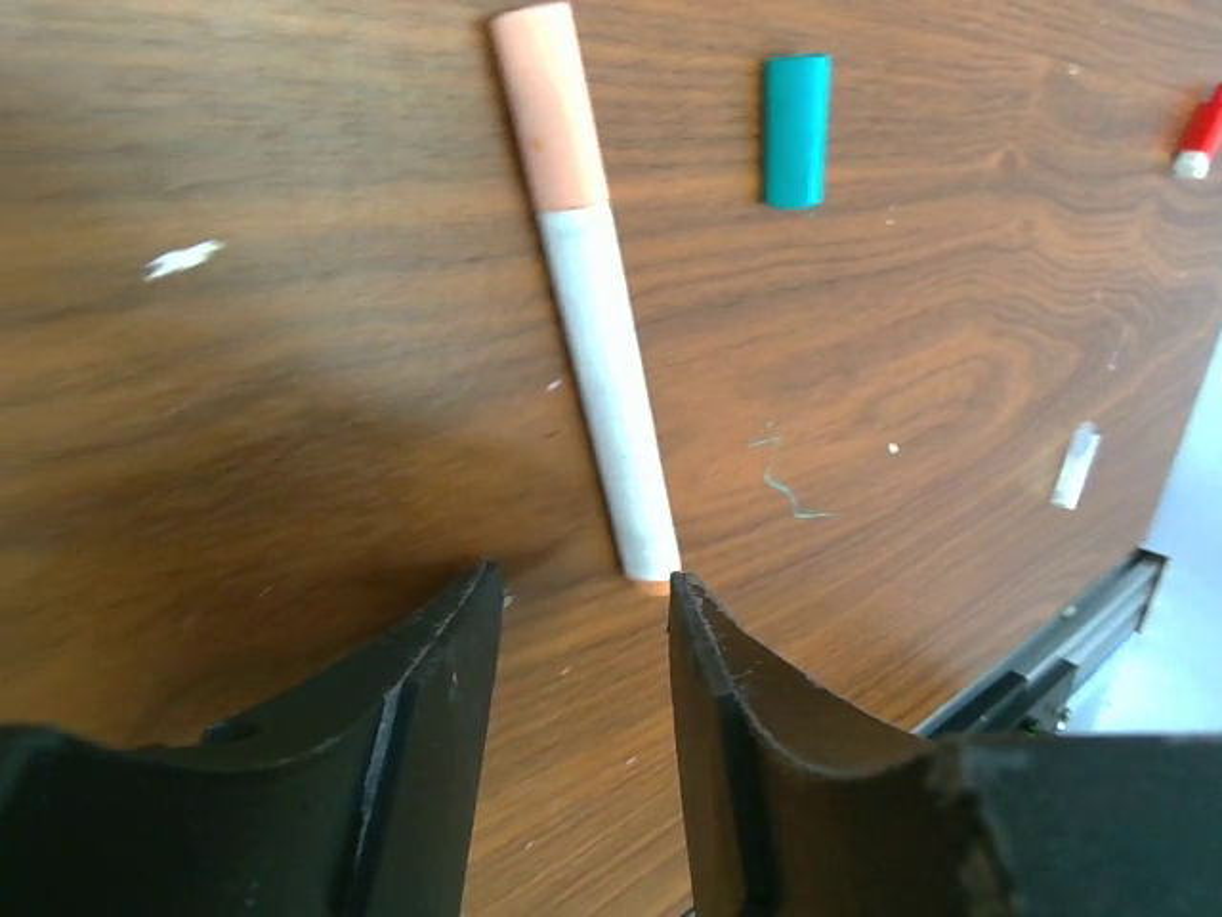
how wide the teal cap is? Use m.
about 0.013 m
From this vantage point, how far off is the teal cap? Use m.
about 0.152 m
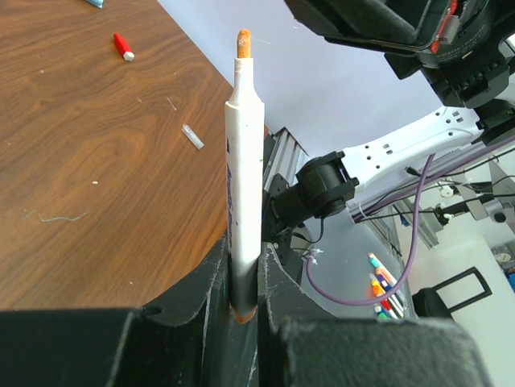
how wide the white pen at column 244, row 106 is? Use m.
about 0.011 m
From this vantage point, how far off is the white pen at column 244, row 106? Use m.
about 0.090 m
